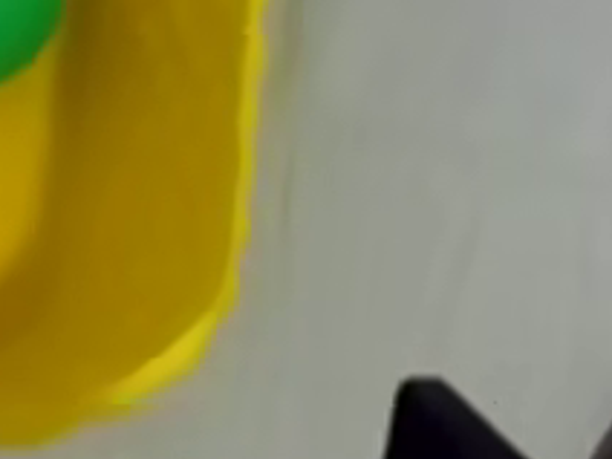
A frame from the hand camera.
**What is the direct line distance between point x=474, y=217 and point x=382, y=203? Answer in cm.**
3.6 cm.

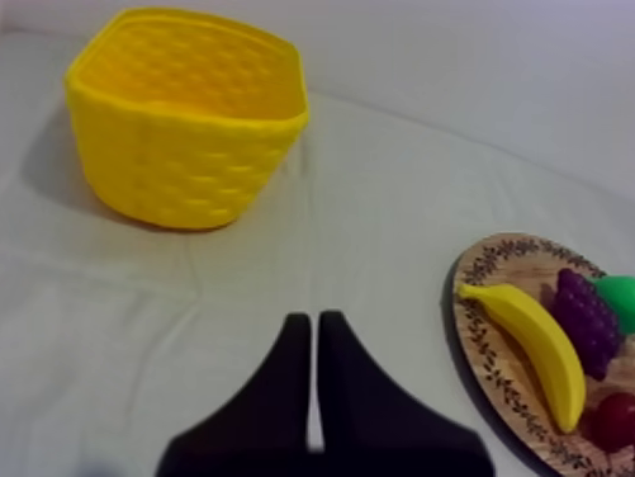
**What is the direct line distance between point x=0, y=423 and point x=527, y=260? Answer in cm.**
52.8 cm.

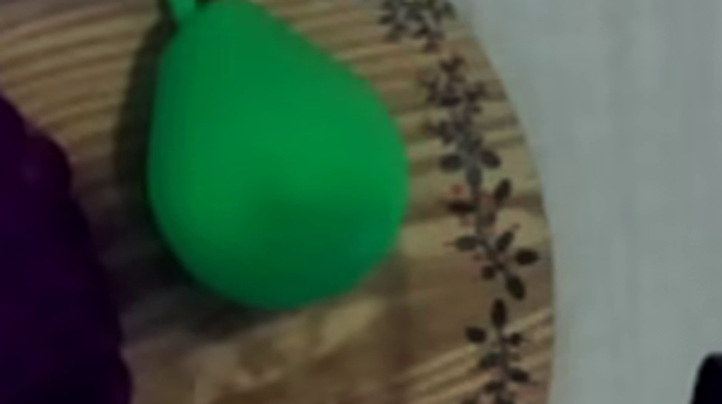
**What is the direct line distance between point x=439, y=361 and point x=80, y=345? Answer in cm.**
12.8 cm.

